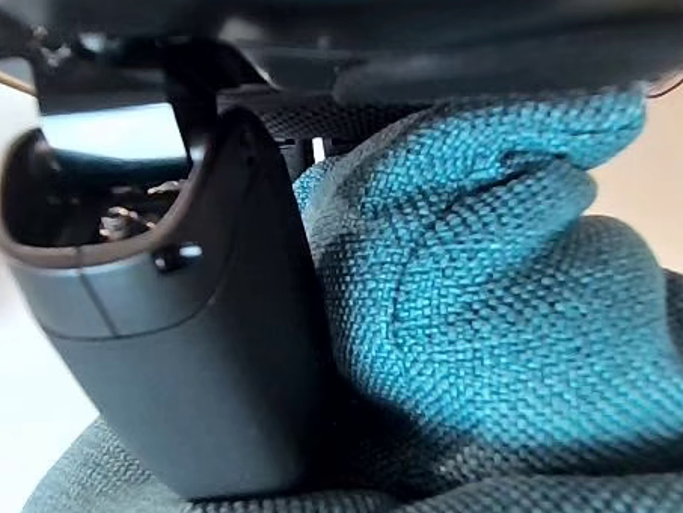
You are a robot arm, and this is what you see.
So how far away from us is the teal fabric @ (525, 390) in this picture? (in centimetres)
About 5.6 centimetres.
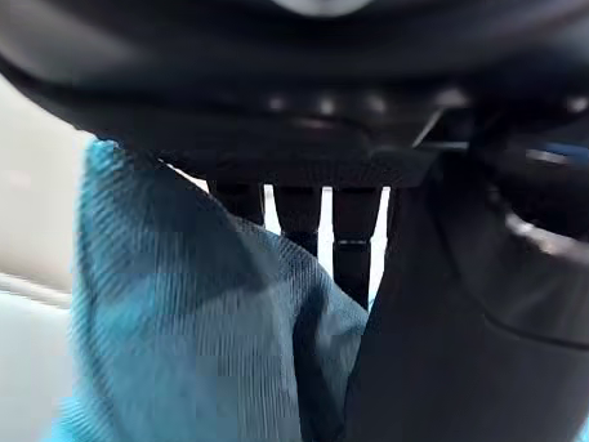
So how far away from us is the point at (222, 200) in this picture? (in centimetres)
About 10.3 centimetres.
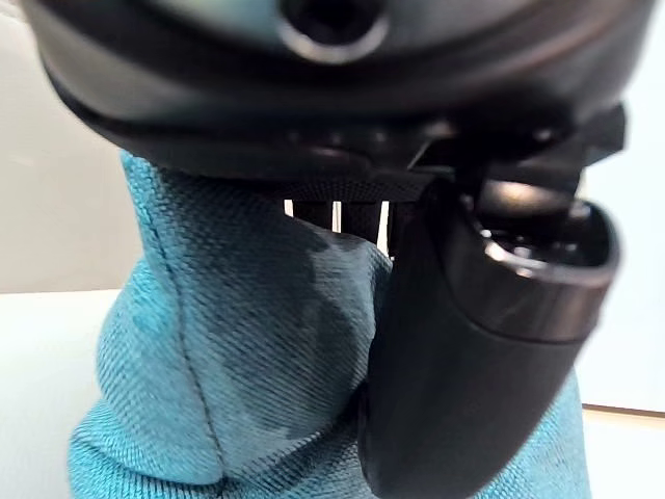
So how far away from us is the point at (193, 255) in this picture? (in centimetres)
About 5.6 centimetres.
